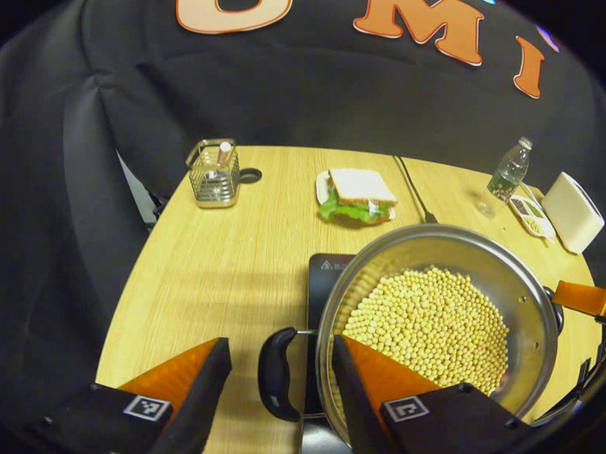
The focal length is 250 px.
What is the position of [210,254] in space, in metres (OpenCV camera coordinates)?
(-0.128, 0.042, 0.324)

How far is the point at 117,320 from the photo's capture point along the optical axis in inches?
8.93

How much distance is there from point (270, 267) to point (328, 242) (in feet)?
0.308

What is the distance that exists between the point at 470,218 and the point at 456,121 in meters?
0.312

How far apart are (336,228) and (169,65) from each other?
1.859 feet

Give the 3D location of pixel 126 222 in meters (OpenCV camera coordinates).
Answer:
(-0.496, -0.020, 0.573)

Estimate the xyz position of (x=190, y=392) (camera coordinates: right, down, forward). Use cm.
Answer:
(-4.4, 7.8, 7.3)

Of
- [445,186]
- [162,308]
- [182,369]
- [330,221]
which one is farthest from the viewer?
[445,186]

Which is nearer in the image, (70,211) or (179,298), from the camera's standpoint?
(179,298)

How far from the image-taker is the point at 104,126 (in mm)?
457

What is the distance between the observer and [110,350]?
0.193 metres

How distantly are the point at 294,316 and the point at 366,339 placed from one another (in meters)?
0.096

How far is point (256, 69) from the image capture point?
433 millimetres

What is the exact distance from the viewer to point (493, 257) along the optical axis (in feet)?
0.696

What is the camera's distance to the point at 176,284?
0.923 ft

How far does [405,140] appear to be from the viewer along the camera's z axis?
56.4 cm

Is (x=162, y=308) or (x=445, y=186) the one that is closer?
(x=162, y=308)

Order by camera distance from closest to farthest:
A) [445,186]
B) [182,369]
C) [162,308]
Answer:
[182,369]
[162,308]
[445,186]

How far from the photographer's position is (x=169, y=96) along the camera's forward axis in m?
0.474

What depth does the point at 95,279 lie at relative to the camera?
46.8cm

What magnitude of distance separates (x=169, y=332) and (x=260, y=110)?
540 millimetres

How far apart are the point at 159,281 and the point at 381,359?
289 millimetres

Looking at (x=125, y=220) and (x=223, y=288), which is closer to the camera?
(x=223, y=288)
